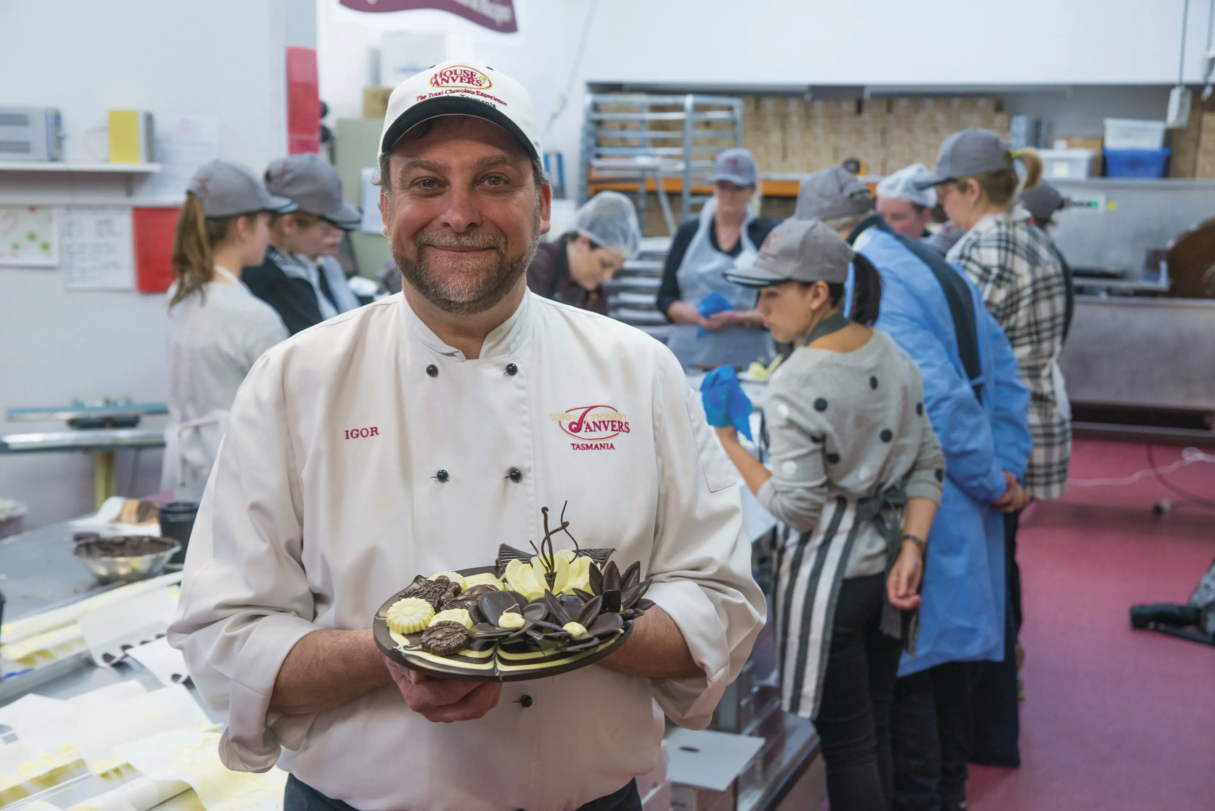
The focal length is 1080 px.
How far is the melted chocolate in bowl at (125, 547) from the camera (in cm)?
227.3
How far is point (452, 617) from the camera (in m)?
1.035
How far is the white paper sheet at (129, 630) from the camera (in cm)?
197.7
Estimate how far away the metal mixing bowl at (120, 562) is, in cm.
221.9
